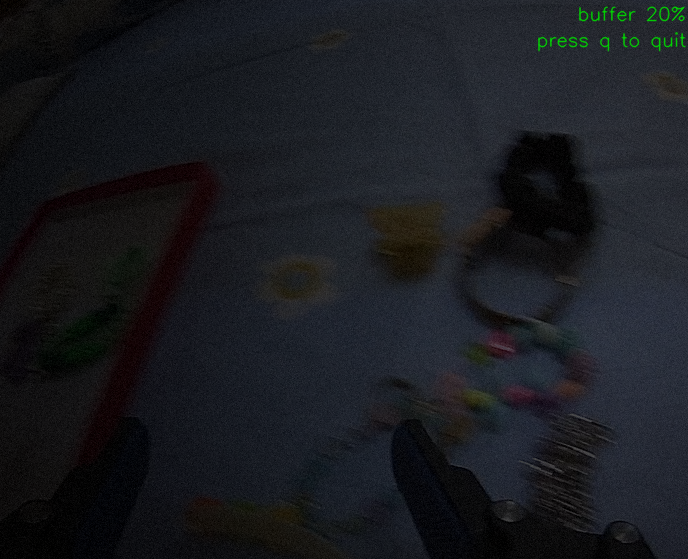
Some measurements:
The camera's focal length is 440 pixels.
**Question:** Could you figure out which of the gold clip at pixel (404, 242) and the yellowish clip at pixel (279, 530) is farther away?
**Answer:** gold clip

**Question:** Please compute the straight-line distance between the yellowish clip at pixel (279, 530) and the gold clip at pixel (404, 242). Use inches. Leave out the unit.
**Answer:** 5.7

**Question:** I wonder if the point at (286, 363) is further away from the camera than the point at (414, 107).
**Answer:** No

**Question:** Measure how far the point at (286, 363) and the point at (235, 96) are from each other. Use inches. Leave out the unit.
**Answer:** 11.6

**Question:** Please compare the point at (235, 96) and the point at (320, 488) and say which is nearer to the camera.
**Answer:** point at (320, 488)

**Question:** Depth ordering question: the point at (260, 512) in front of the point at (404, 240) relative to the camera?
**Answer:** Yes

